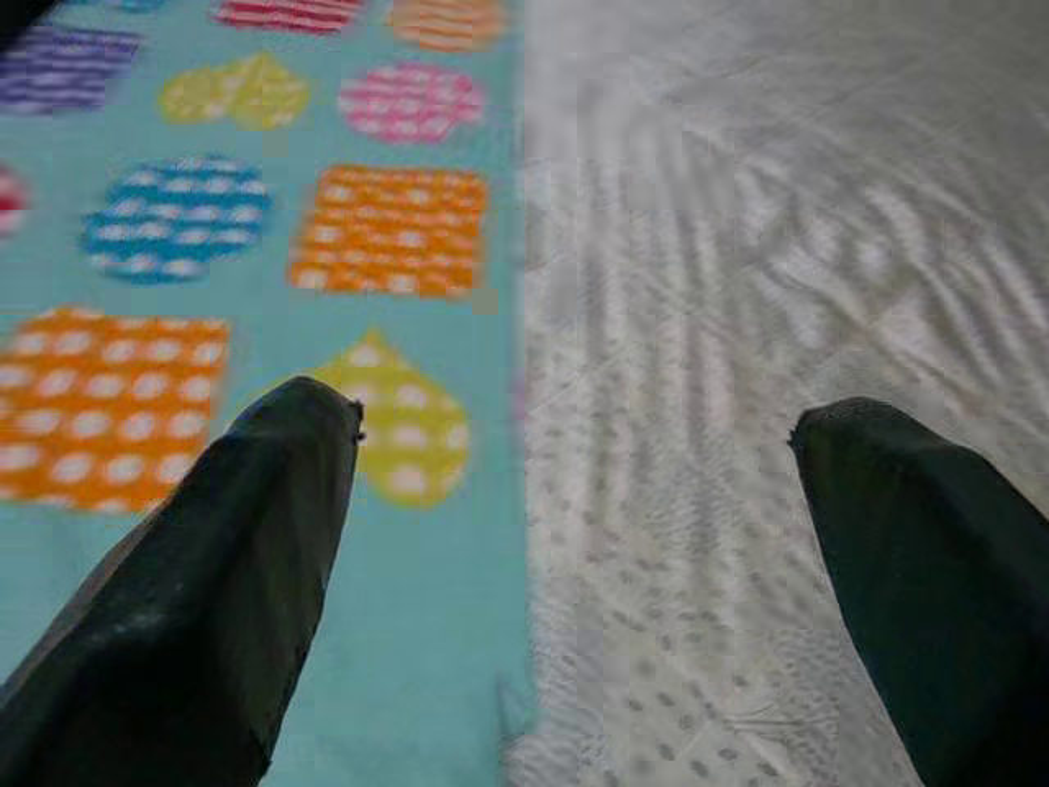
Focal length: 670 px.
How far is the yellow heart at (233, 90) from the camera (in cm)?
57.3
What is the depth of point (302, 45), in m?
0.65
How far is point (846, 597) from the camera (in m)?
0.09
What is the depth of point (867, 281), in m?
0.52
